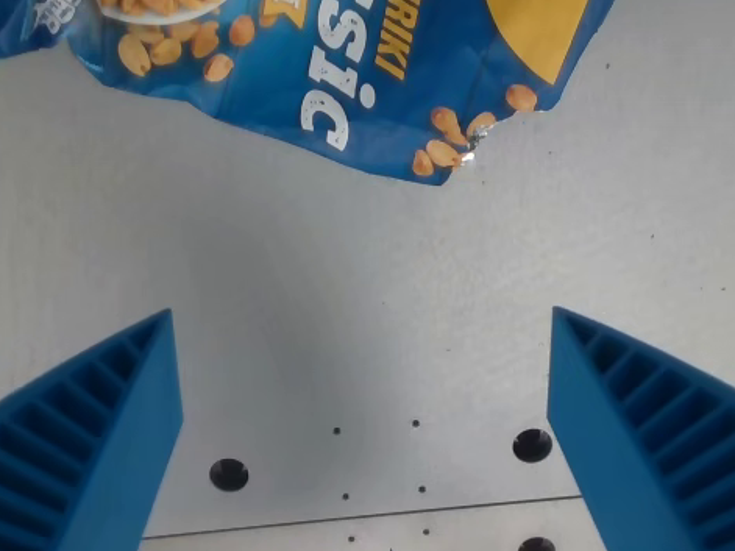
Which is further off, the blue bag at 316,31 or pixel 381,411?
pixel 381,411
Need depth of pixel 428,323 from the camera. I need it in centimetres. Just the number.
40.6
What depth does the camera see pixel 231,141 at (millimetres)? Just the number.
375
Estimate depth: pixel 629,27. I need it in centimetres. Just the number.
36.1
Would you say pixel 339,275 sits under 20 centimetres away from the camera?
Nope
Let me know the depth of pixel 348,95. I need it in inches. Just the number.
13.6
